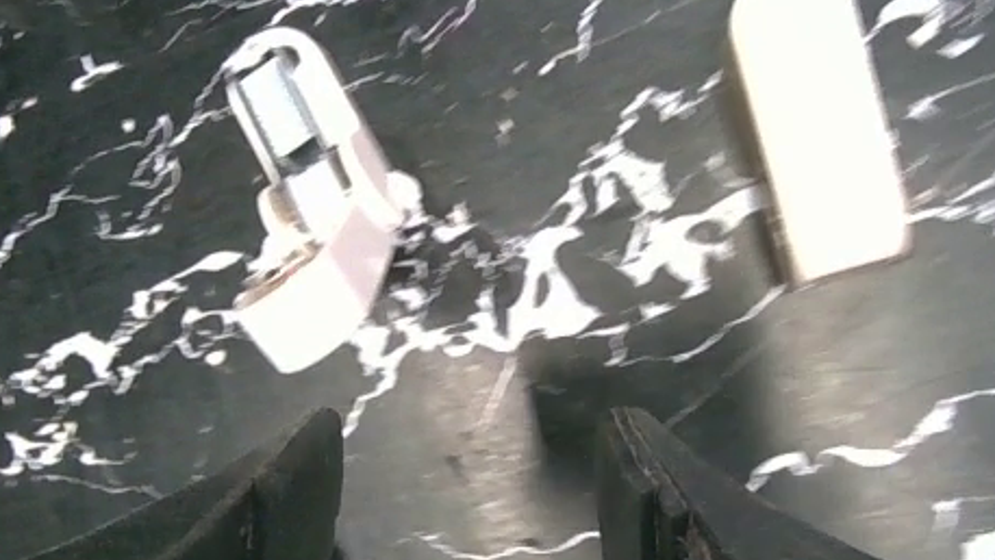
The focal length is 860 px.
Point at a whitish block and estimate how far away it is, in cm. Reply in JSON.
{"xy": [798, 42], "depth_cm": 16.6}
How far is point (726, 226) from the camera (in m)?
0.21
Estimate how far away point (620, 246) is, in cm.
21.3
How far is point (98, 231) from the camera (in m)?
0.25
